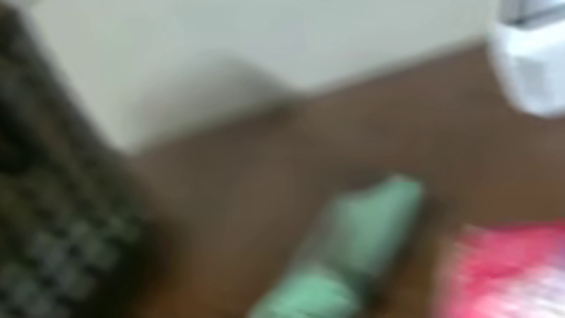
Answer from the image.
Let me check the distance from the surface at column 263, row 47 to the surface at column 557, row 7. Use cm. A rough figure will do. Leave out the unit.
42
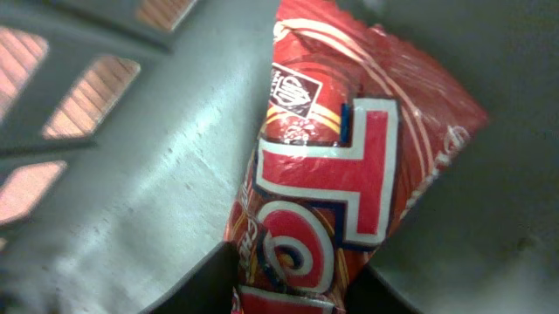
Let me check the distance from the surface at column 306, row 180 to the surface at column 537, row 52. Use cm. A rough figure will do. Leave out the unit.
7
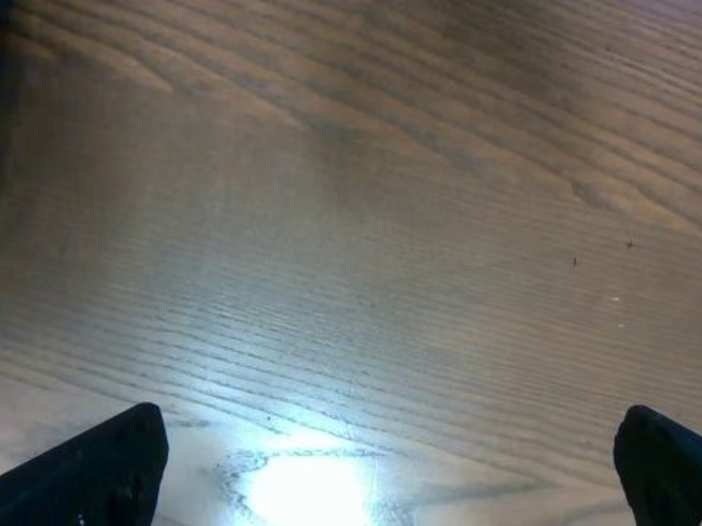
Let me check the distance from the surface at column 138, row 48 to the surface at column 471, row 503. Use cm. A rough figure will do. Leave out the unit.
34
